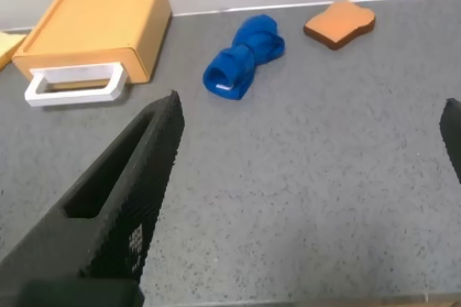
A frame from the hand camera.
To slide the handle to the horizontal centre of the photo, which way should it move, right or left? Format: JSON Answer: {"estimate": "right"}
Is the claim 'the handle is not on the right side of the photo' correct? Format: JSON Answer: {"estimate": "yes"}
